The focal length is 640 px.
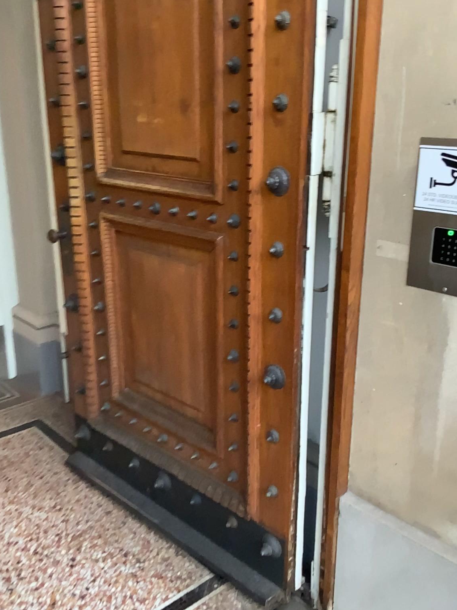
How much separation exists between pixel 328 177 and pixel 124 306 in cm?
104

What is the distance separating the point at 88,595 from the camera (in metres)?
2.08

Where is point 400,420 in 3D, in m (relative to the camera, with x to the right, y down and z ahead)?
(0.45, 0.30, 1.68)

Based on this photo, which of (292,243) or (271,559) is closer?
(292,243)

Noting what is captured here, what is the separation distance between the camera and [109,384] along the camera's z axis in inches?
99.3

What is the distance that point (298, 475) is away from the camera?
74.5 inches

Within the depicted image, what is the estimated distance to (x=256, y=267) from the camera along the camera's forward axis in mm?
1821

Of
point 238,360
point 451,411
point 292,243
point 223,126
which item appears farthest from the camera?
point 238,360

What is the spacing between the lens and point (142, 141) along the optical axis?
210 cm

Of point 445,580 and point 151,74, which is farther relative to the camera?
point 151,74

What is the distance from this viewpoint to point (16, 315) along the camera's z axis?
11.7 feet

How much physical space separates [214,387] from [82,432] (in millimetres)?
1159

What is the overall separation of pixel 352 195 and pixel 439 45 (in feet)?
1.32

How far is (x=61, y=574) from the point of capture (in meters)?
2.17

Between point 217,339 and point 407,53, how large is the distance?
3.30ft

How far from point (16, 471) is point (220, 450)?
1079 millimetres

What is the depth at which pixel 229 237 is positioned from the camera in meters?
1.89

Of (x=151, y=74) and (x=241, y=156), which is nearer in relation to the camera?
(x=241, y=156)

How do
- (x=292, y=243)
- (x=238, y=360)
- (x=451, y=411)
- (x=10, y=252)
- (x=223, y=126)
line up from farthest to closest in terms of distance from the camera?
1. (x=10, y=252)
2. (x=238, y=360)
3. (x=223, y=126)
4. (x=292, y=243)
5. (x=451, y=411)

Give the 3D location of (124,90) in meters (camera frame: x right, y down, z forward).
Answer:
(-0.34, -0.71, 2.11)

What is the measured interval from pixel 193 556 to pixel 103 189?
1.33 meters

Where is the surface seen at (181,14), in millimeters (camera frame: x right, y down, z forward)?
(-136, -844, 1855)

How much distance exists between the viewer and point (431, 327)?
5.10ft
